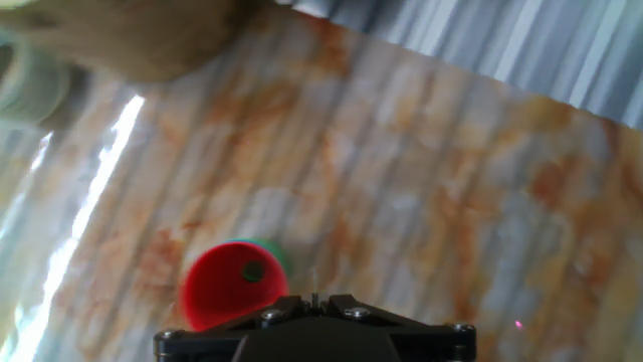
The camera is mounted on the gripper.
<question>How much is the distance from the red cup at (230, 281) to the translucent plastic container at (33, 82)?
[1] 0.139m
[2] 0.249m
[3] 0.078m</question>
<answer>2</answer>
